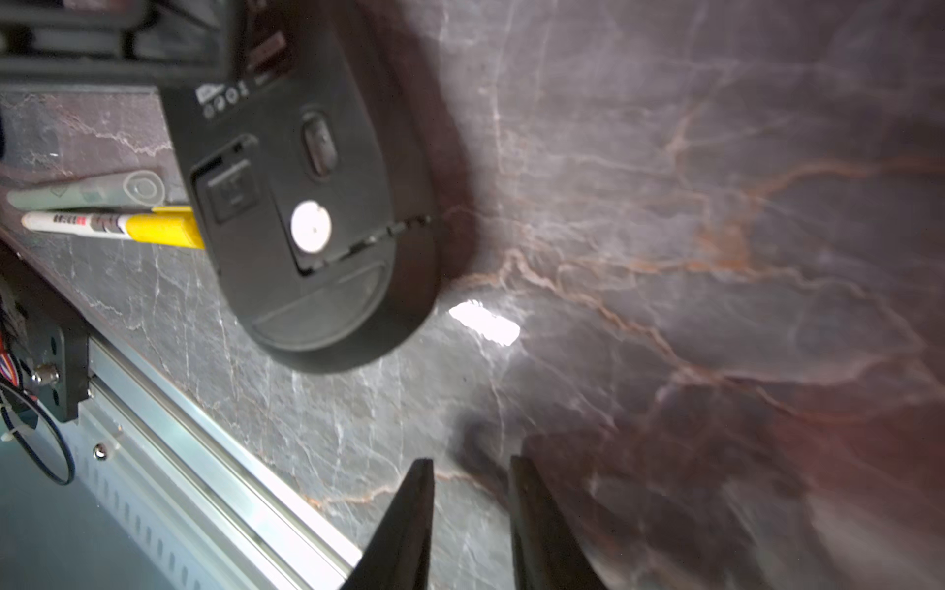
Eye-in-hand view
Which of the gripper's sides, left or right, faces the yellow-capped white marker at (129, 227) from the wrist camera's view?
left
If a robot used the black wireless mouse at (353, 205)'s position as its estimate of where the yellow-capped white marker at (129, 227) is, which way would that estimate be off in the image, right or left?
right
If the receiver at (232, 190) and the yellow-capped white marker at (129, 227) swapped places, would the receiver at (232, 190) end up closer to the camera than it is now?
no
